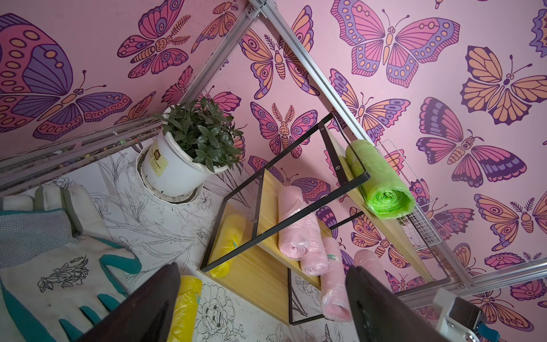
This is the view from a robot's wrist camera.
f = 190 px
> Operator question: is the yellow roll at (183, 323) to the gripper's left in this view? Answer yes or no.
yes
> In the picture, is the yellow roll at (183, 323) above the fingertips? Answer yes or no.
no
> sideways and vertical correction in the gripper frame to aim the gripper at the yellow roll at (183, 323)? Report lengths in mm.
left 124 mm / down 242 mm
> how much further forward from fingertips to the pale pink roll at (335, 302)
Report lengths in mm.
approximately 138 mm
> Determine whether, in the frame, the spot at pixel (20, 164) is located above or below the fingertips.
above
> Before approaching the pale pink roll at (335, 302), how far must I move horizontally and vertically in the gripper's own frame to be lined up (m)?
right 0.124 m / down 0.260 m
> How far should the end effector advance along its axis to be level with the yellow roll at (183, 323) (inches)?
approximately 3.9 in
